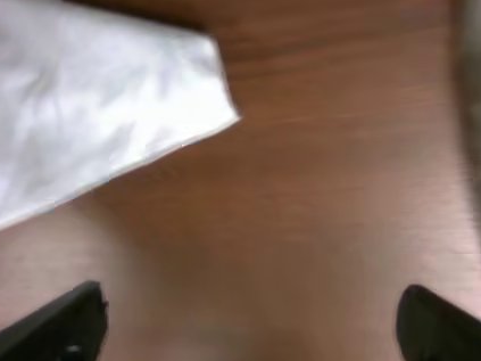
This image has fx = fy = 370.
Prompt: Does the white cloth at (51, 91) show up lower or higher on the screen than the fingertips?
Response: higher

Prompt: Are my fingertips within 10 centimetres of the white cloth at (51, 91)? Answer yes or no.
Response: no

